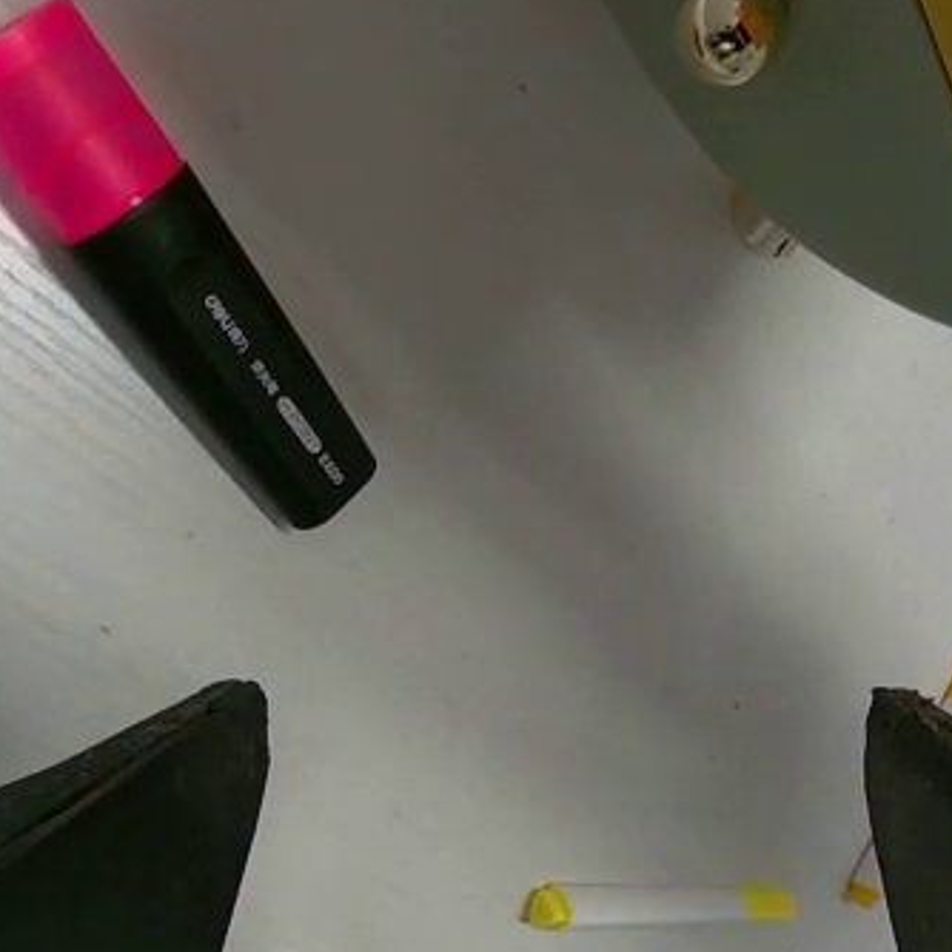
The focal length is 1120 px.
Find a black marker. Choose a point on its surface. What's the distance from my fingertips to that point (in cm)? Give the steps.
Where the fingertips would meet: pixel (559, 710), depth ≈ 14.9 cm
Black marker: pixel (41, 89), depth ≈ 18.2 cm
Ahead = object depth - fingertip depth = 18.2 - 14.9 = 3.3 cm
Right of the fingertips ≈ -8.7 cm
Down from the fingertips ≈ -9.8 cm
Distance = sqrt(ahead^2 + right^2 + down^2) = sqrt(3.3^2 + (-8.7)^2 + (-9.8)^2) = 13.5 cm
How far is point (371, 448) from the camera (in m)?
0.256
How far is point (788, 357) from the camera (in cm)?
35.1
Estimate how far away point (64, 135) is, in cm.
18.6
